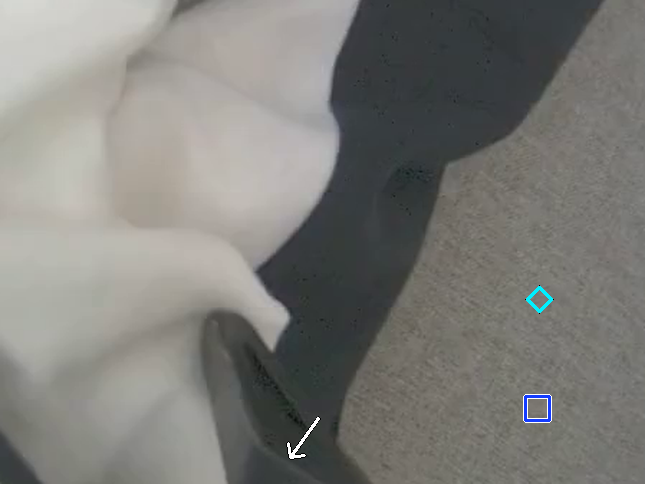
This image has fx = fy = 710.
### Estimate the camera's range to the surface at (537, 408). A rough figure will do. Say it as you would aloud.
two hundred six millimetres

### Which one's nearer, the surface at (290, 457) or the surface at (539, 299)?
the surface at (290, 457)

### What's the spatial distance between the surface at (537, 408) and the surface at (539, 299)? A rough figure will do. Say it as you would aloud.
twenty-eight millimetres

